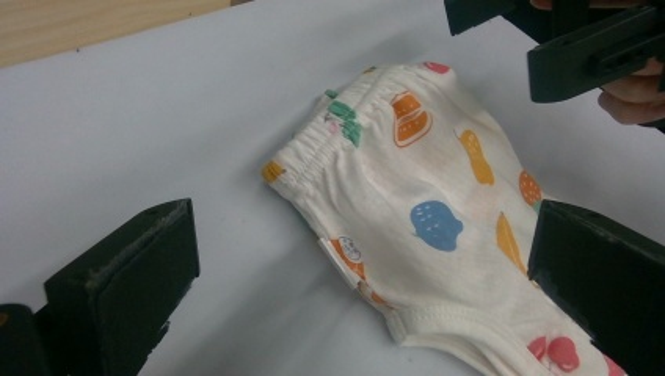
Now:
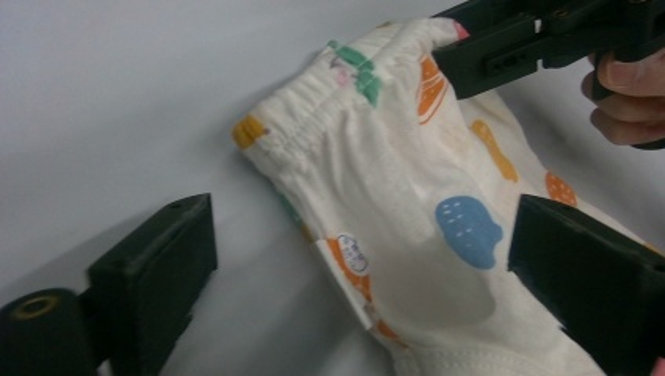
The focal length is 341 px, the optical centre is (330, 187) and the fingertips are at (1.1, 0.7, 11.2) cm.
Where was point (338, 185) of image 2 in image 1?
[335, 203]
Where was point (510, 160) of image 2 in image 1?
[490, 164]
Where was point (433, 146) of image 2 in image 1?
[410, 166]
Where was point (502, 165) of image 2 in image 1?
[480, 170]
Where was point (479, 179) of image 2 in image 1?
[450, 187]
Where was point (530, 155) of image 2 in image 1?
[511, 157]
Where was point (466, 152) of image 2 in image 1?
[442, 167]
